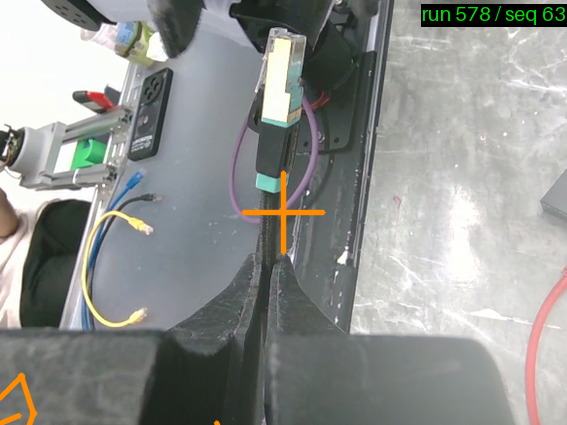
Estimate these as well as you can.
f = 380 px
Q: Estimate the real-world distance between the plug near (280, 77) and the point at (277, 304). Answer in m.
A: 0.062
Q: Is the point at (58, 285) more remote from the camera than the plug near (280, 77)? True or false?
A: true
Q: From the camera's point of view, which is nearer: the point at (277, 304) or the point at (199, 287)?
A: point at (277, 304)
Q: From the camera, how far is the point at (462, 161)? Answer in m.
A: 0.332
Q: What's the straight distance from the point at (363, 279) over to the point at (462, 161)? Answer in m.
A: 0.137
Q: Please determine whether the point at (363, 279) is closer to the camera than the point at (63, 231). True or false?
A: true
